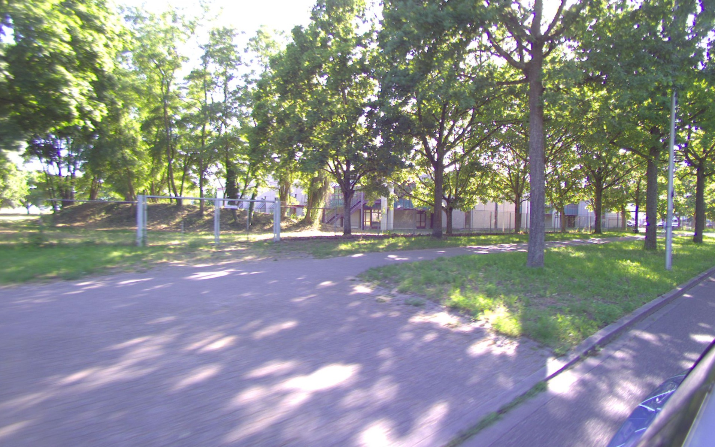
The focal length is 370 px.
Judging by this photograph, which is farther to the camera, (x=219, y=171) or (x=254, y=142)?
(x=219, y=171)

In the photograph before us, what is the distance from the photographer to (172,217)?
29183 millimetres

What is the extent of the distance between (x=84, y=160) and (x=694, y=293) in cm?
3165

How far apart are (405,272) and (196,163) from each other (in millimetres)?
30939

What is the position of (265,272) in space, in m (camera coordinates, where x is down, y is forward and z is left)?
(1.08, 8.49, 2.10)

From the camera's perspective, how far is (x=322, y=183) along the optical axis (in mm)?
34853

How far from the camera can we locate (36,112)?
14.1m

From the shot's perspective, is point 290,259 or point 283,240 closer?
point 290,259

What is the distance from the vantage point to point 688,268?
1089 cm

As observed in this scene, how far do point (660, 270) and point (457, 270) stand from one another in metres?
5.84

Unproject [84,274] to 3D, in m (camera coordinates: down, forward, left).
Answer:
(1.03, 7.70, 5.72)

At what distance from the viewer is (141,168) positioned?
3339 cm

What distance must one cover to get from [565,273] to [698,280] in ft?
12.4

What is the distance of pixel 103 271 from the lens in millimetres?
7989

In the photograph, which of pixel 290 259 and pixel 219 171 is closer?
pixel 290 259

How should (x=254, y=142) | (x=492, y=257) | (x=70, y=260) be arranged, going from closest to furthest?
(x=70, y=260) → (x=492, y=257) → (x=254, y=142)

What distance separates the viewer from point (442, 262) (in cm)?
970

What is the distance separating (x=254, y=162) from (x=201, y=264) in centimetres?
976

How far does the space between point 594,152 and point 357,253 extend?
105ft

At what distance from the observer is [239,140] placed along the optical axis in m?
26.2

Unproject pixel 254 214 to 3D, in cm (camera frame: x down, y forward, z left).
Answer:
(-73, 3297, 915)

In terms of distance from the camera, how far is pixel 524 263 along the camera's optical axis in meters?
9.42

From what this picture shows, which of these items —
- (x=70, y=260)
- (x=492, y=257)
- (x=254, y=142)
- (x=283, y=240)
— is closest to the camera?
(x=70, y=260)
